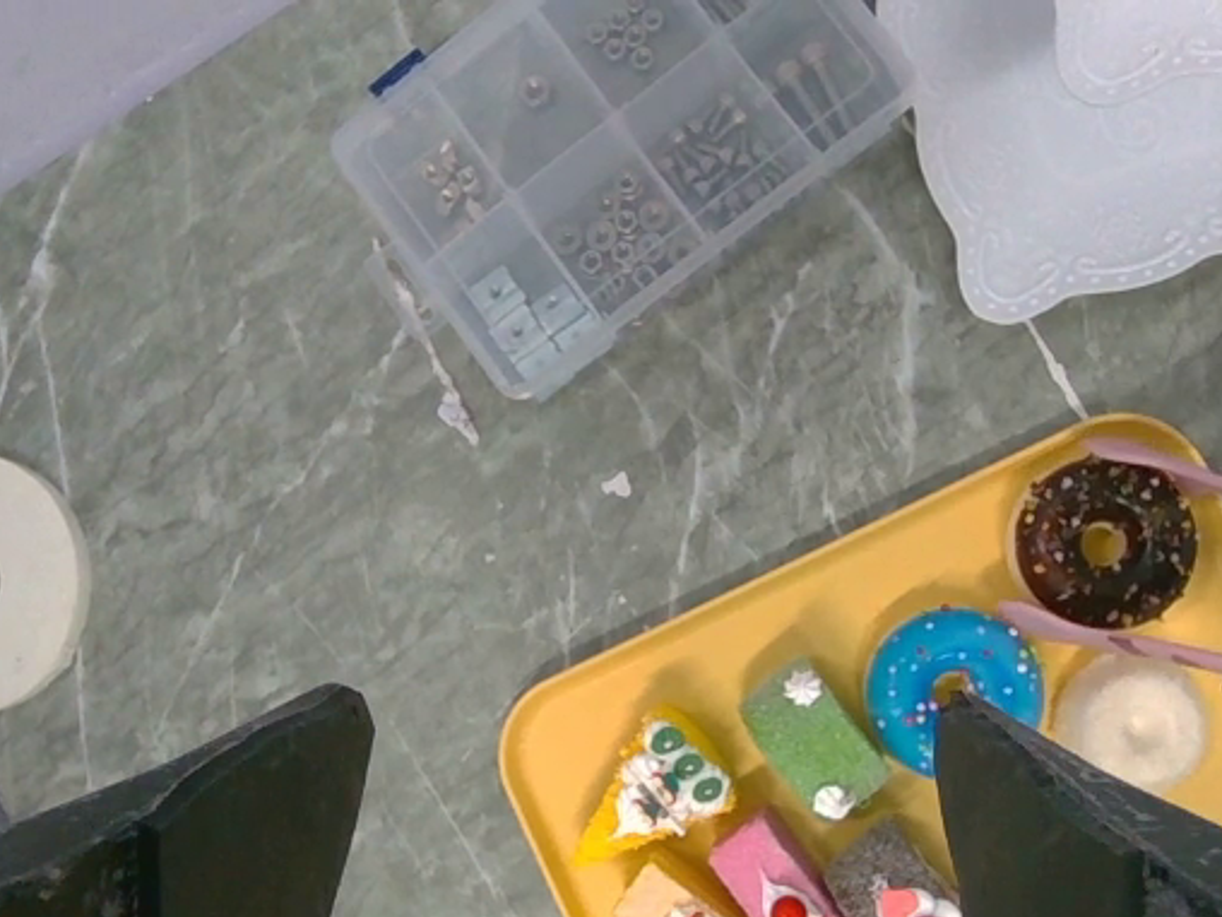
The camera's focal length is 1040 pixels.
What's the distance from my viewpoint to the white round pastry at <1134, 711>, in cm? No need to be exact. Close to 39 cm.
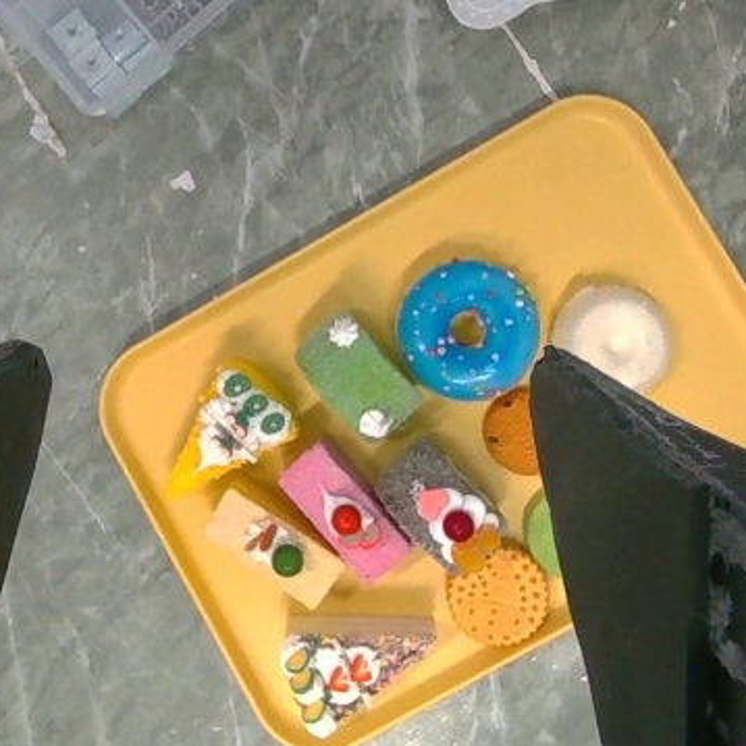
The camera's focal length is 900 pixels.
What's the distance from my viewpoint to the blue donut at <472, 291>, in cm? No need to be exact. Close to 42 cm.
